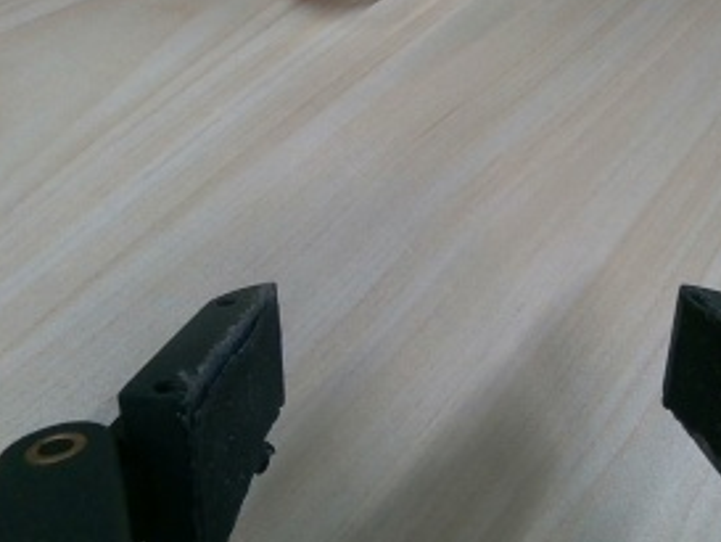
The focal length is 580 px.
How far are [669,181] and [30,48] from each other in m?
0.18

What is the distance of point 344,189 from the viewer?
0.15 metres

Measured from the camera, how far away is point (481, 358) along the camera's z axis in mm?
130

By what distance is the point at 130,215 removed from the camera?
14.2 centimetres

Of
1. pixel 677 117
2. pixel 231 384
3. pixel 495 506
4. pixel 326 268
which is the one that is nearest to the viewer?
pixel 231 384

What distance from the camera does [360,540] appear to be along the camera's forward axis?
4.49 inches

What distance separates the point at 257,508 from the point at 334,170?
82 millimetres

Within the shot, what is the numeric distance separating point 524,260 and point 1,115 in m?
0.13

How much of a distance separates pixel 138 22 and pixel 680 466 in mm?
180

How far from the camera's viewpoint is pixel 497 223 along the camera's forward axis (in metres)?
0.14

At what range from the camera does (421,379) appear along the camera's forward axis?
0.419ft

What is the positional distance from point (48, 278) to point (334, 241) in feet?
0.21

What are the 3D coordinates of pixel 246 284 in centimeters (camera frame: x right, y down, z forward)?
(-2.6, 0.3, 13.6)

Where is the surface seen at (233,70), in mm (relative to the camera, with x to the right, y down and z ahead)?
(-34, -54, 161)

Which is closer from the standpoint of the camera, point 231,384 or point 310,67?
point 231,384

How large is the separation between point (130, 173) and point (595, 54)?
0.14 metres

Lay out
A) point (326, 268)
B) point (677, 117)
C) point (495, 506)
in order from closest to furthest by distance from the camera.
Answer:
point (495, 506) → point (326, 268) → point (677, 117)

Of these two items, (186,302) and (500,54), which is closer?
(186,302)

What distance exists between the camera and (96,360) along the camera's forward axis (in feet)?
0.42

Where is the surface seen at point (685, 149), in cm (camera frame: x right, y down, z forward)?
(9.4, -3.5, 15.7)

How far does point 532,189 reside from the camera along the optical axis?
0.492ft

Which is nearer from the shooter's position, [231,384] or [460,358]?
[231,384]

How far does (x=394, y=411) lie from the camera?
125 mm
